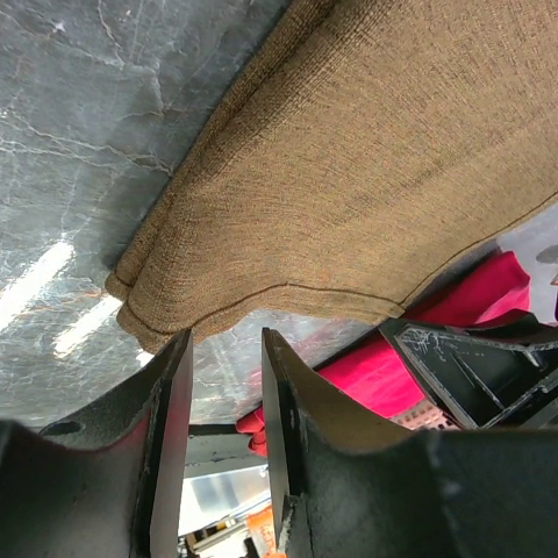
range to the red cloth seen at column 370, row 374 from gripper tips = 27.0cm.
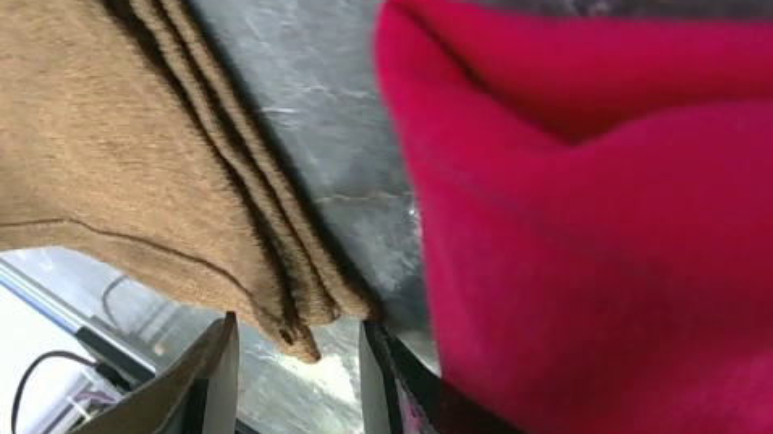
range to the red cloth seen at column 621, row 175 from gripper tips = 10.6cm.
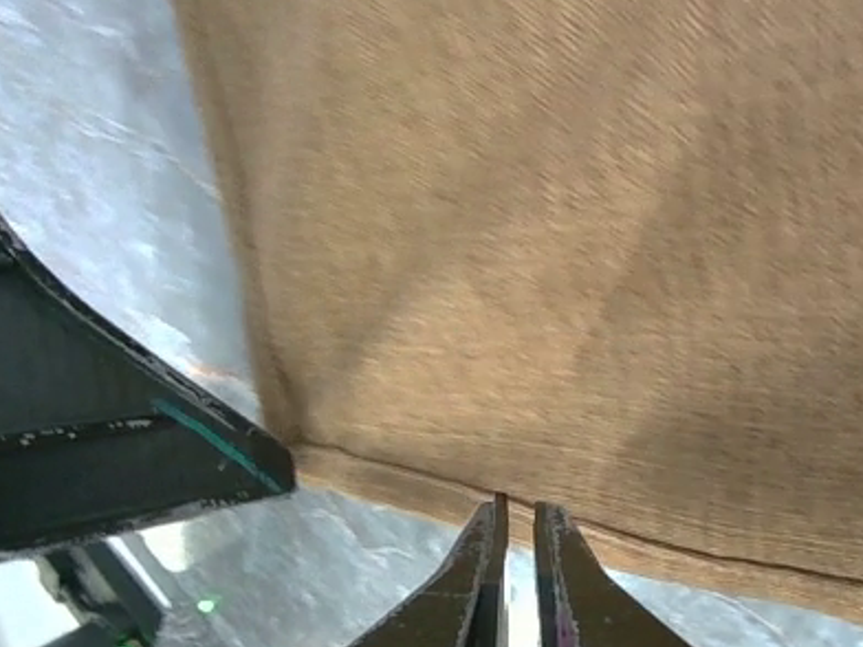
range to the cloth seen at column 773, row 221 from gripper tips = 6.4cm.
